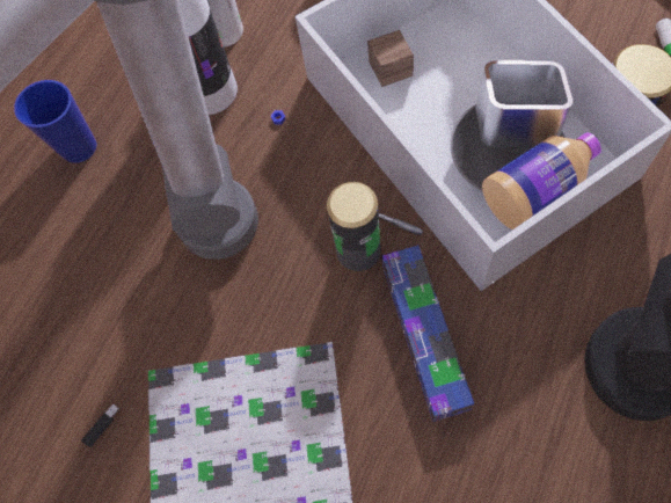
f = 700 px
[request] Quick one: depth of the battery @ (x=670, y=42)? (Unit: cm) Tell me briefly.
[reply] Roughly 90.7 centimetres from the viewpoint.
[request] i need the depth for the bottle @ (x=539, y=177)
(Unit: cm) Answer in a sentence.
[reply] The bottle @ (x=539, y=177) sits about 74.7 centimetres away.
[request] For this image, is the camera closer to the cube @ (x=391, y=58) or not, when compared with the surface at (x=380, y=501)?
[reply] No
